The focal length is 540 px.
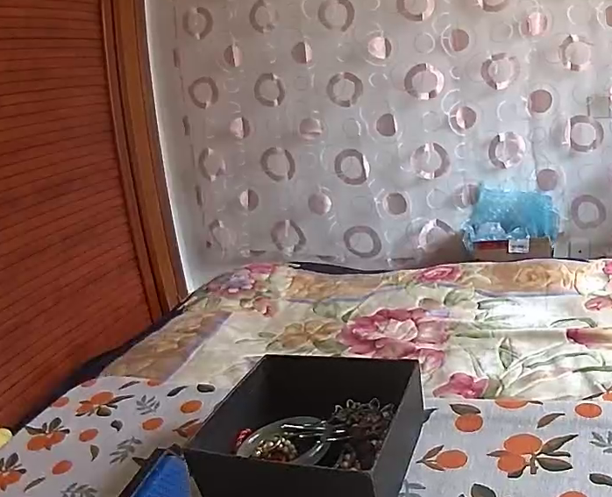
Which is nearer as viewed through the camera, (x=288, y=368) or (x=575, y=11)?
(x=288, y=368)

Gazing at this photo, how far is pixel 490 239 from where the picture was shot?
1.99 meters

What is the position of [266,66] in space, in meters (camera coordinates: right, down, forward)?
(-0.186, -0.774, 2.217)

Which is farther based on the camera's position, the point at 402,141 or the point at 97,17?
the point at 402,141

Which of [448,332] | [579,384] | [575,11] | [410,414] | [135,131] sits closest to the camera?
[410,414]

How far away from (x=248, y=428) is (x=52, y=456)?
0.672ft

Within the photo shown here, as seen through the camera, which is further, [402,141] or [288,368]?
[402,141]

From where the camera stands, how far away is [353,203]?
2.27 meters

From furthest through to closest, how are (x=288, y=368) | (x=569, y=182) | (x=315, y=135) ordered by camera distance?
1. (x=315, y=135)
2. (x=569, y=182)
3. (x=288, y=368)

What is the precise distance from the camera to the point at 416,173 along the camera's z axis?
2152 millimetres

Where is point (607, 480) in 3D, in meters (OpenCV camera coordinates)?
(0.190, 0.149, 0.285)

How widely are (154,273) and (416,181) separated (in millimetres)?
1135

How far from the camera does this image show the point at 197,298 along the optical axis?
5.106 ft

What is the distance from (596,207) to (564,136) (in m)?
0.32

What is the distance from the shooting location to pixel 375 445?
35.5 cm

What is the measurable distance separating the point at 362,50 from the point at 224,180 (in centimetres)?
83.4

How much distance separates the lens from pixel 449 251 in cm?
219.1

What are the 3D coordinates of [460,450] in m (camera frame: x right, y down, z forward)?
(0.107, 0.143, 0.352)

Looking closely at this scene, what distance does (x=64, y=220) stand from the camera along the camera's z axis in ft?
3.96

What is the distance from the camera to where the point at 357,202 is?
2262mm

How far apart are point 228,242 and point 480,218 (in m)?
1.14

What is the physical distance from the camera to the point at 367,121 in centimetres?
215.3

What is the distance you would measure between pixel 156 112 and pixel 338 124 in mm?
885
